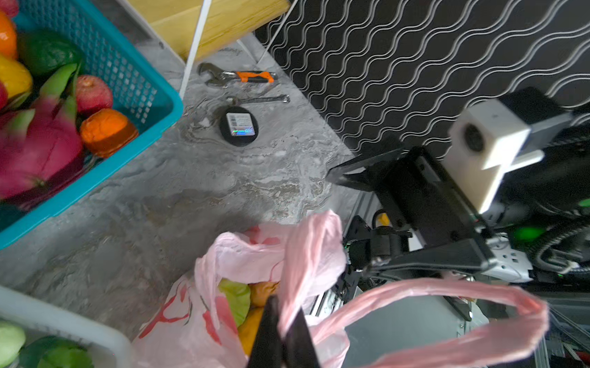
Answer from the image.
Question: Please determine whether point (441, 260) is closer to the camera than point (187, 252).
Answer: yes

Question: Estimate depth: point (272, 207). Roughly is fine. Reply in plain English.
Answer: It's roughly 50 cm from the lens.

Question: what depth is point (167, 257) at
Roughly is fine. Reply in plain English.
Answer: Somewhere near 36 cm.

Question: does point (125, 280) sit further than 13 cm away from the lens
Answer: yes

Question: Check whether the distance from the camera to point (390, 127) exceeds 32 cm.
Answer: yes

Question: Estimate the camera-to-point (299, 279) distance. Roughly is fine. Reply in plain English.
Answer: Point (299, 279) sits about 9 cm away.

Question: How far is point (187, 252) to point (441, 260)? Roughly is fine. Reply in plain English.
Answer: About 35 cm.

